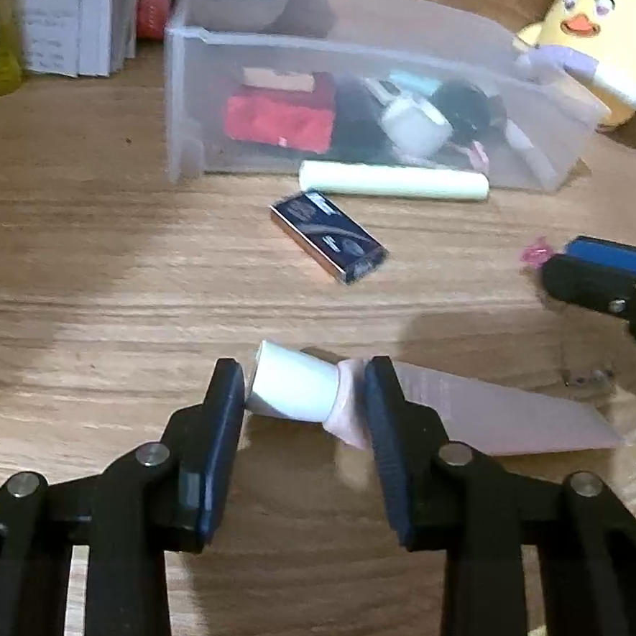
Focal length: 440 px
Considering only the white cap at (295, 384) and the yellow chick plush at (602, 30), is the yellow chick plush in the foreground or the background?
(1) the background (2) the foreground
(1)
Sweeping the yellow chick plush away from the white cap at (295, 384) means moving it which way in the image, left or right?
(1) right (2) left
(1)
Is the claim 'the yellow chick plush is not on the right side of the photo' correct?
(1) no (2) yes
(1)
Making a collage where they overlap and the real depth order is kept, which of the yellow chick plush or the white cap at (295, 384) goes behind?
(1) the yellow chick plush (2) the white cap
(1)
